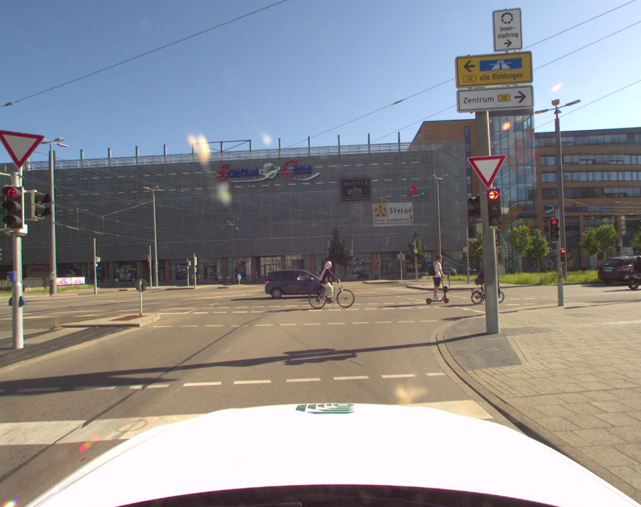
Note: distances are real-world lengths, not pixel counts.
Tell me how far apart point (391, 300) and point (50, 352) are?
12.8m

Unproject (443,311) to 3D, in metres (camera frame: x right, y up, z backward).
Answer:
(4.25, -1.99, -12.29)

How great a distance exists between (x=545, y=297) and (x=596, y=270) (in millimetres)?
9985

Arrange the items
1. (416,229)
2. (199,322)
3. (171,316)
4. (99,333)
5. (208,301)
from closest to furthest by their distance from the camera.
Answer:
(99,333) → (199,322) → (171,316) → (208,301) → (416,229)

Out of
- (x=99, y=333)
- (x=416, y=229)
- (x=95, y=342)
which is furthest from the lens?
(x=416, y=229)

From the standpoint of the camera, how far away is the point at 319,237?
62966mm

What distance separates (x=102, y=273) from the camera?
65.3m

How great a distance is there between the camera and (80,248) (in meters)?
65.5

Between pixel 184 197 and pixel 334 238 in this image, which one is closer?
pixel 334 238

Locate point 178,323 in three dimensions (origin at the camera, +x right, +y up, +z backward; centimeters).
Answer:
(-417, -203, -1033)

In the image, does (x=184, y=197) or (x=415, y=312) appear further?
(x=184, y=197)

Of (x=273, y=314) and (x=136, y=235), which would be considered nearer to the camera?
(x=273, y=314)

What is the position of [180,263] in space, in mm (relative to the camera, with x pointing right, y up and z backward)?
(-25678, -1778, -64898)

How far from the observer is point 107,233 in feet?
214

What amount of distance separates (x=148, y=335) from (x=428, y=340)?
21.5 ft

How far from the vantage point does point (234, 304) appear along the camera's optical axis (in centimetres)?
1599

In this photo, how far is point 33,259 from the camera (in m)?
65.4

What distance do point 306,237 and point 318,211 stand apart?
504 centimetres

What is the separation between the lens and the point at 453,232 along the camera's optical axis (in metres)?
63.8

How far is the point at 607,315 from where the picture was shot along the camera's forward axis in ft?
31.1

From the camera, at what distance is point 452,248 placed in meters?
63.7

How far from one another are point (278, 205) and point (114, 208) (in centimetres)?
3515

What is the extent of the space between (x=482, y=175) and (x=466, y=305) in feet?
23.1
